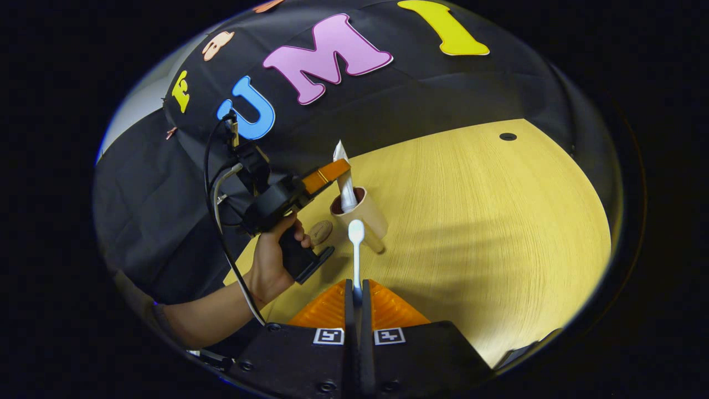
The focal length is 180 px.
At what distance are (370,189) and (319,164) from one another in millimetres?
371

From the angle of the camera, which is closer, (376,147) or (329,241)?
(329,241)

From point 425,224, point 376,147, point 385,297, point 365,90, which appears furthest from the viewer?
point 376,147

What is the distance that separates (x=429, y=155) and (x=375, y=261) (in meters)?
0.368

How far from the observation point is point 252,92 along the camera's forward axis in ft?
1.516

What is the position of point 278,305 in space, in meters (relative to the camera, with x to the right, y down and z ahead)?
(-0.172, 0.260, 0.321)

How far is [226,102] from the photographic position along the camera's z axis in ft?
1.626

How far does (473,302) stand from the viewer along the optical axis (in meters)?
0.159

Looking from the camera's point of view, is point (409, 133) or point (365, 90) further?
point (409, 133)

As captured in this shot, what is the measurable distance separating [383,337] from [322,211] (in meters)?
0.502

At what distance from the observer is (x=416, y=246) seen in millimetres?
283

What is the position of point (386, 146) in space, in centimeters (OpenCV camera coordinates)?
(12.2, -24.8, 63.1)

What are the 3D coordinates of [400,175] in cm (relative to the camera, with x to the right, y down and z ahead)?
(12.6, -8.9, 46.8)

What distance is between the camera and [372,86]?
16.26 inches

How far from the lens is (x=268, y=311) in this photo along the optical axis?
319 mm

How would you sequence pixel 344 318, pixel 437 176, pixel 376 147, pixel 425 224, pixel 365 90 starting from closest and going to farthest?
pixel 344 318 → pixel 425 224 → pixel 437 176 → pixel 365 90 → pixel 376 147

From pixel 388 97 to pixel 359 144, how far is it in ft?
0.787

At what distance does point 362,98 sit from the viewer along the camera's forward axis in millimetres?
458

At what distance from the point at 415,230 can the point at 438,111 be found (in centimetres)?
42.6

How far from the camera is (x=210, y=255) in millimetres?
895

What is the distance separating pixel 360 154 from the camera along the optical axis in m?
0.690

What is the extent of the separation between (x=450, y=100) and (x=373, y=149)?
359mm

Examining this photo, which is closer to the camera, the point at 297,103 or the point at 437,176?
the point at 437,176
